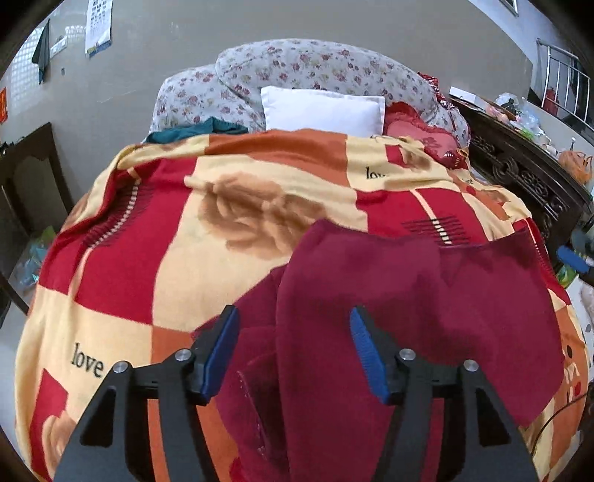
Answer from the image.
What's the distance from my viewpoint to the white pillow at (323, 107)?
58.6 centimeters

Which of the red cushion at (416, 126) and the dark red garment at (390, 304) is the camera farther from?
the red cushion

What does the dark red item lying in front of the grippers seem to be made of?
It seems to be made of soft fabric.

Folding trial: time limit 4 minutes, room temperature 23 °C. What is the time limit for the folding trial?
The time limit is 4 minutes.

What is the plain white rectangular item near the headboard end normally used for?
It is normally used for resting the head on while lying down.

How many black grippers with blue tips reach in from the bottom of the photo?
Two

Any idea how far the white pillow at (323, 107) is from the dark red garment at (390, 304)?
63.2 centimeters

